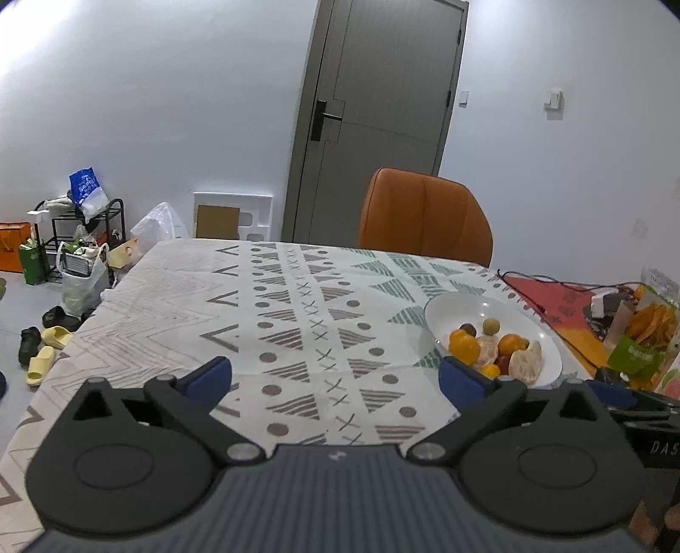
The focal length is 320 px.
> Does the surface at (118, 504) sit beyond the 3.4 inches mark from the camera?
no
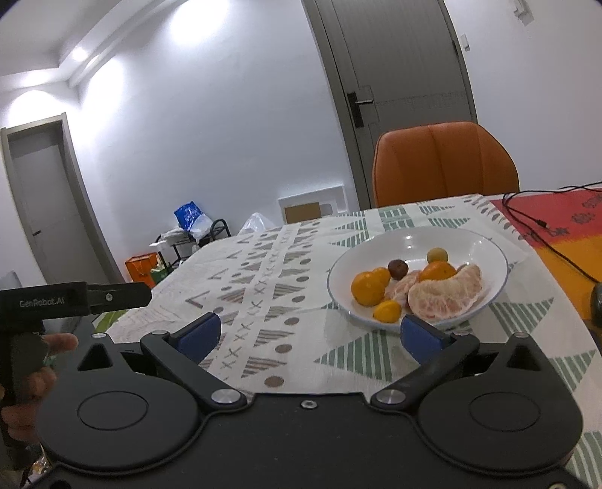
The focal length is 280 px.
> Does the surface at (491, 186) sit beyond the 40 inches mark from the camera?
no
